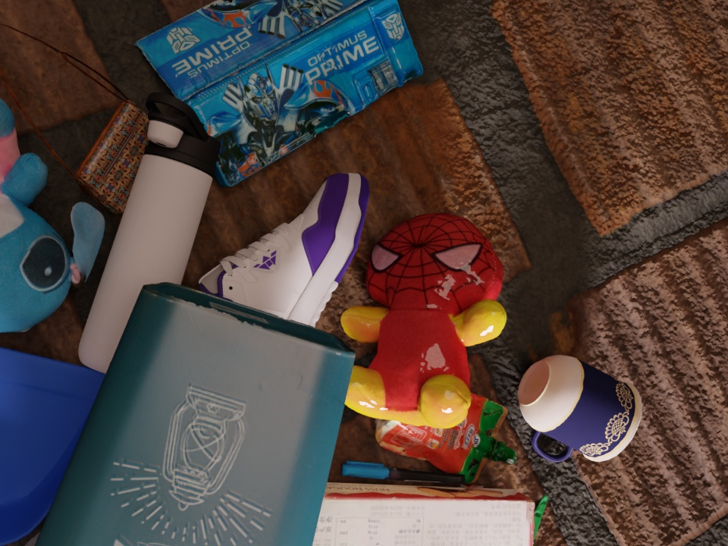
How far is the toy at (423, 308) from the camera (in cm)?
64.1
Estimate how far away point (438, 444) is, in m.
0.664
